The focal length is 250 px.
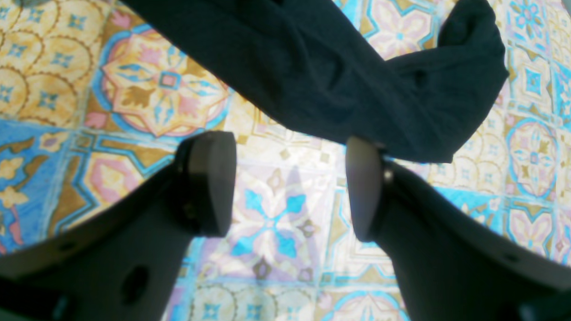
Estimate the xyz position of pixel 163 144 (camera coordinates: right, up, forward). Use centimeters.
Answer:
(-7.8, 1.0, 16.3)

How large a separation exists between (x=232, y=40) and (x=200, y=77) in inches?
1.40

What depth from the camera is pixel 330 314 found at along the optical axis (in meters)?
0.182

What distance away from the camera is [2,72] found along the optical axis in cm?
14.1

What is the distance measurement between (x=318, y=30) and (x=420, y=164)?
0.140 meters

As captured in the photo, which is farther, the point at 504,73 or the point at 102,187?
the point at 504,73

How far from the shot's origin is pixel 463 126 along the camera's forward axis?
0.227 metres

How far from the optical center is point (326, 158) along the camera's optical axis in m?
0.191

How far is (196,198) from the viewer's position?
0.081 m

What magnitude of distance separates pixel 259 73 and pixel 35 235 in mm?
167

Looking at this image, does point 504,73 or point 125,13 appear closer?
point 125,13

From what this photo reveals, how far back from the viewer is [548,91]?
10.48 inches

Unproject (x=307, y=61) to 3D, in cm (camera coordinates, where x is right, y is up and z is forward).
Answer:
(1.6, 7.4, 18.9)

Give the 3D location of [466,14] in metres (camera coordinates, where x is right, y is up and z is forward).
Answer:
(0.178, 0.144, 0.246)

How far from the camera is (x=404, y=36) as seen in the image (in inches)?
9.01

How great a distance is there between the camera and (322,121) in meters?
0.193

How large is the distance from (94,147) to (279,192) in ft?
0.389

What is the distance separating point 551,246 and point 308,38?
31.0 centimetres

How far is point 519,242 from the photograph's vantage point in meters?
0.235

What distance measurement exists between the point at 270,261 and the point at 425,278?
0.122m
